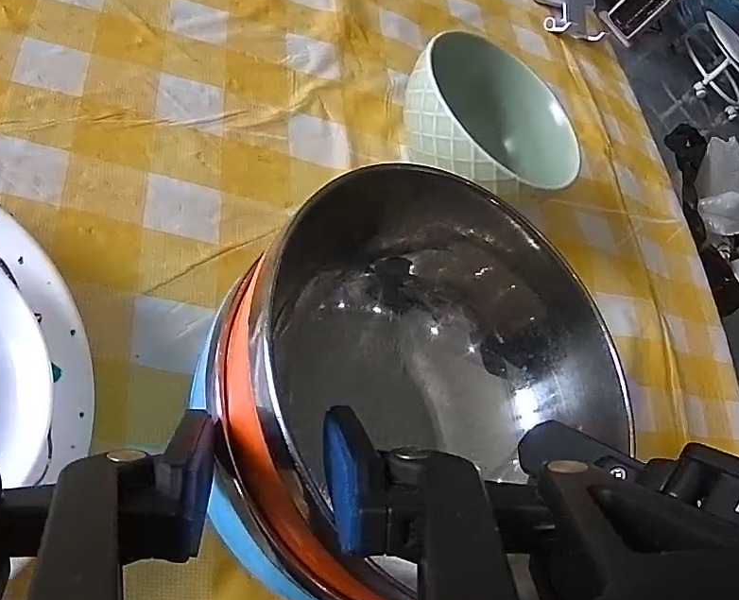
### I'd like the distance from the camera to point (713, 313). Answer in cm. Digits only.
44.5

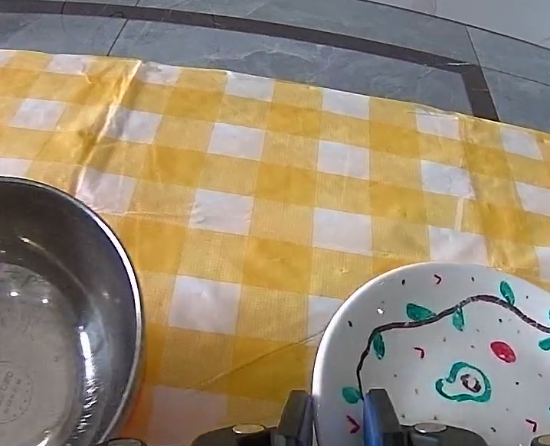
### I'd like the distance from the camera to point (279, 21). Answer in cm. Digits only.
114.0

